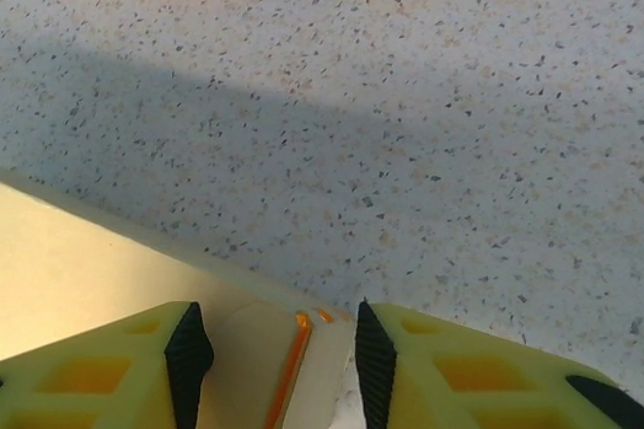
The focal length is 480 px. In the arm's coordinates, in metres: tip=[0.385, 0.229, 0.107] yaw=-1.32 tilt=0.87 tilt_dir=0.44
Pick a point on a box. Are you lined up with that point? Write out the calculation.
Box: pixel (301, 366)
Spot straight below the gripper: (279, 327)
Error right in the picture ≈ 0.004 m
Error up in the picture ≈ -0.007 m
Picture right, in the arm's axes = (cos(yaw), sin(yaw)) = (cos(-1.32), sin(-1.32)) = (0.248, -0.969)
Picture up, in the arm's axes = (-sin(yaw), cos(yaw)) = (0.969, 0.248)
Move = error right × picture right + error up × picture up = 0.004 × (0.248, -0.969) + (-0.007) × (0.969, 0.248) = (-0.006, -0.006) m
Goal = tip + move = (0.385, 0.229) + (-0.006, -0.006) = (0.379, 0.223) m
Distance to move = √((-0.006)² + (-0.006)²) = 0.008 m
Lined up (within 0.02 m)? 0.008 < 0.02, so yes
